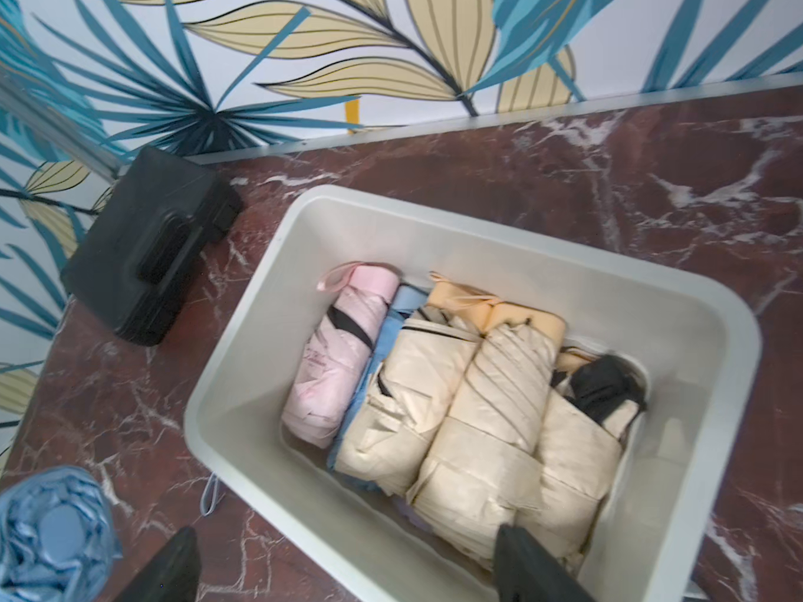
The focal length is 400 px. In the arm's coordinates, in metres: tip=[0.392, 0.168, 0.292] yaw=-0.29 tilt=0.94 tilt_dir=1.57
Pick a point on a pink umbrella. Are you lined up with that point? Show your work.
Pink umbrella: pixel (338, 358)
Going straight down, the gripper lands at: (458, 525)
Offset right in the picture ≈ -0.089 m
Offset up in the picture ≈ 0.120 m
Picture right, in the arm's axes = (cos(yaw), sin(yaw)) = (cos(-0.29), sin(-0.29)) = (0.958, -0.286)
Picture up, in the arm's axes = (-sin(yaw), cos(yaw)) = (0.286, 0.958)
Move = offset right × picture right + offset up × picture up = -0.089 × (0.958, -0.286) + 0.120 × (0.286, 0.958) = (-0.051, 0.140) m
Target = tip + move = (0.392, 0.168) + (-0.051, 0.140) = (0.341, 0.308) m
Length of the move = √((-0.051)² + 0.140²) = 0.149 m
Lined up (within 0.02 m)? 0.149 ≥ 0.02, so no
